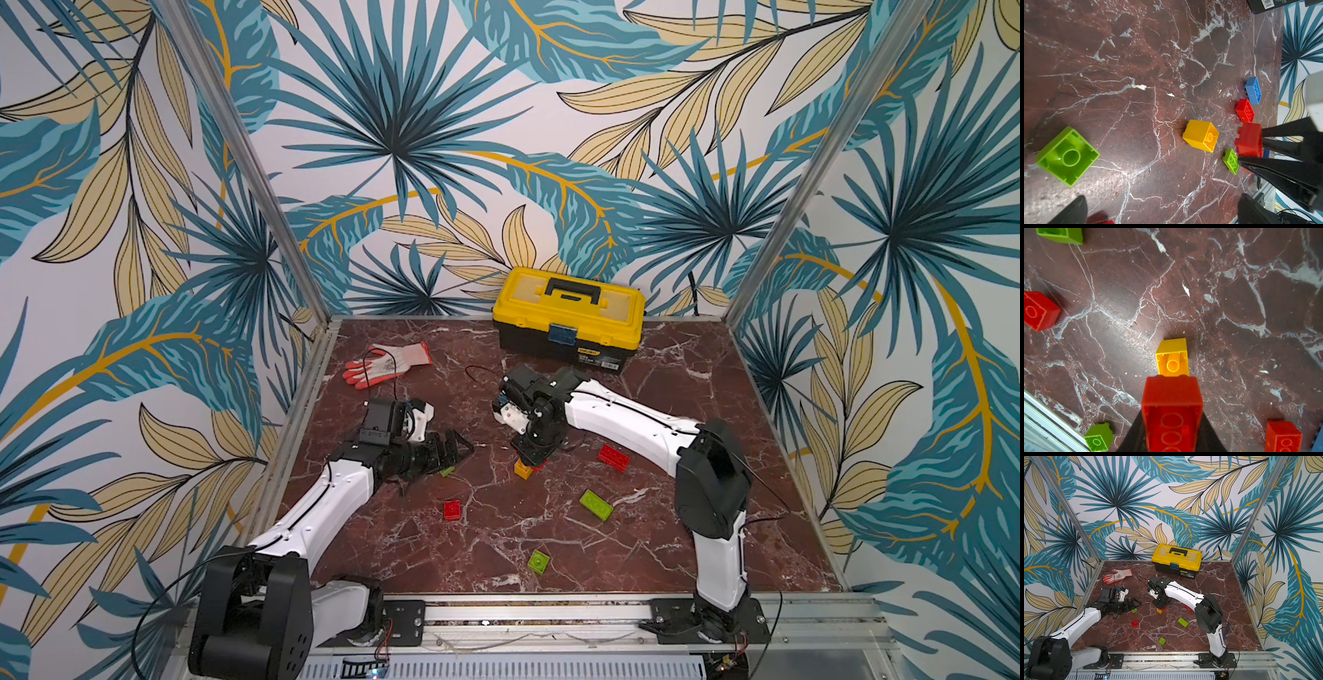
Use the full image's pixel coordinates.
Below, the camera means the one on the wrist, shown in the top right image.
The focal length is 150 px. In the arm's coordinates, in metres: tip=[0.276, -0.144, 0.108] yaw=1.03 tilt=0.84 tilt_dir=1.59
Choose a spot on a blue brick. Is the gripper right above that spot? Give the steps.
Blue brick: pixel (1253, 93)
Going straight down, the gripper lands at: (1102, 161)
Gap right in the image: about 0.377 m
Gap up in the image: about 0.081 m
Image right, in the arm's axes = (cos(yaw), sin(yaw)) = (cos(1.03), sin(1.03)) = (0.515, 0.857)
Image up, in the arm's axes = (-sin(yaw), cos(yaw)) = (-0.857, 0.515)
Move = gap right * image right + gap up * image up = 0.377 * (0.515, 0.857) + 0.081 * (-0.857, 0.515) = (0.125, 0.365) m
Goal = tip + move = (0.276, -0.144) + (0.125, 0.365) = (0.401, 0.221) m
Length of the move = sqrt(0.125^2 + 0.365^2) = 0.386 m
Lined up (within 0.02 m)? 0.386 >= 0.02, so no
